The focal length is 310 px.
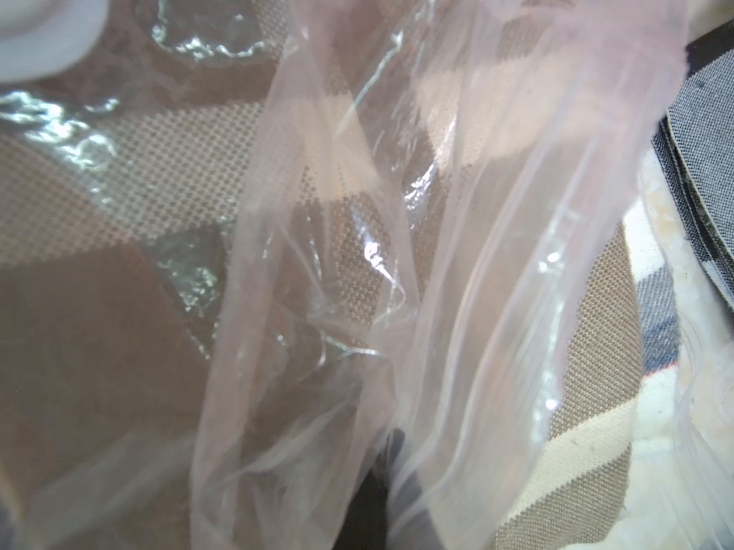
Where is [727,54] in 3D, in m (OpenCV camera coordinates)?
(0.220, -0.126, 0.168)

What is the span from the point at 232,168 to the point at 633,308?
174mm

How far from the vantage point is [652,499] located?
8.31 inches

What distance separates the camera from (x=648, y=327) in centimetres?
14.6

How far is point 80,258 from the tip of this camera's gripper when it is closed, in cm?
9.6

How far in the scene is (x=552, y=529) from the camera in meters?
0.146

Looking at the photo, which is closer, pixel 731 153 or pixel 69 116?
pixel 69 116

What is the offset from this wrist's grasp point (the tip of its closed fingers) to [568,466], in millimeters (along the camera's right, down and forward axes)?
(88, 36, 44)

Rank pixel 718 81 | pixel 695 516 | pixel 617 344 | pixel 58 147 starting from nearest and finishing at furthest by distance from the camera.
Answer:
pixel 58 147 → pixel 617 344 → pixel 718 81 → pixel 695 516

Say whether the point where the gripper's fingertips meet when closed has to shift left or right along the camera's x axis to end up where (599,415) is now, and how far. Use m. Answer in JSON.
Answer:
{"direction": "right", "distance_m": 0.101}

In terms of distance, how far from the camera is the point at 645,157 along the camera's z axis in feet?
0.630

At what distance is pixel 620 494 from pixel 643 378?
0.199ft

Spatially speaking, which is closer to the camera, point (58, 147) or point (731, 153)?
point (58, 147)

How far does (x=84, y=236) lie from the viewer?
0.273ft

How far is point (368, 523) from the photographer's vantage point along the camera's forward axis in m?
0.062

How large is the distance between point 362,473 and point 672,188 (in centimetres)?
26.4

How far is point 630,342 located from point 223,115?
184 millimetres

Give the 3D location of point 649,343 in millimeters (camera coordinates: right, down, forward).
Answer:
(146, 33, 148)

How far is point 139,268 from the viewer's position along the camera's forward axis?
8.7 cm

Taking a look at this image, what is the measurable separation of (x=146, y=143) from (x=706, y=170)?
295 millimetres

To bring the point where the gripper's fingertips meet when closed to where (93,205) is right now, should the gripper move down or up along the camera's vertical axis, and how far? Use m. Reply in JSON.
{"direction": "up", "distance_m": 0.066}

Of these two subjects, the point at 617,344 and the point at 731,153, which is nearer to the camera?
the point at 617,344

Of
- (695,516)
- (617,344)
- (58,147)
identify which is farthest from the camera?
(695,516)

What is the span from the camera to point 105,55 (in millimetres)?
83

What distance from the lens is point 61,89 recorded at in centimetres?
8.1

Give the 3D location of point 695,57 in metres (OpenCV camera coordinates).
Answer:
(0.201, -0.125, 0.171)
